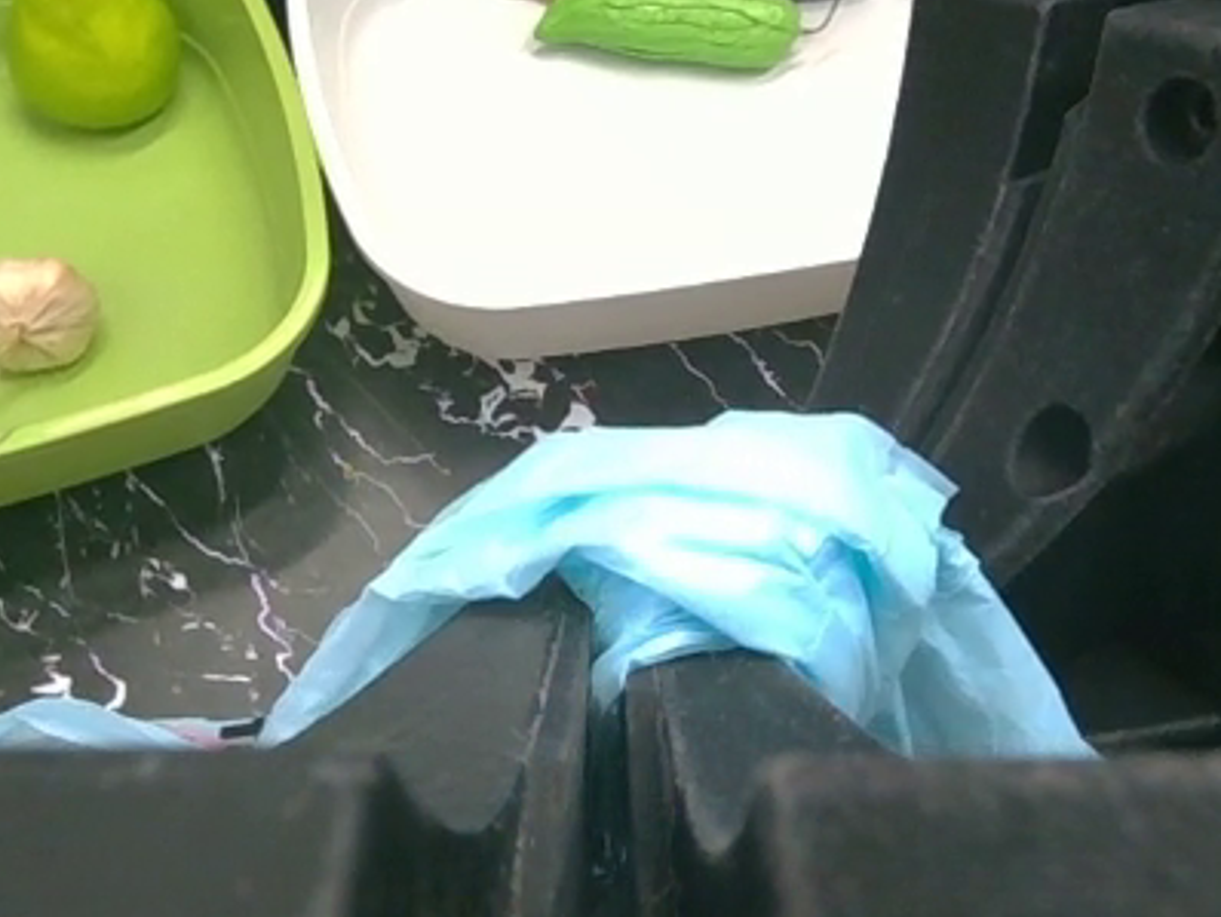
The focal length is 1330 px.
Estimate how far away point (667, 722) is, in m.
0.085
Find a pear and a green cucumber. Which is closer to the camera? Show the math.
Pear: at (93, 35), depth ≈ 57.3 cm
Green cucumber: at (673, 16), depth ≈ 65.7 cm
Comparison: 57.3 < 65.7
Closer to the camera: pear
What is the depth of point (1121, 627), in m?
0.152
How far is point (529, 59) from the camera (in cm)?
67.4
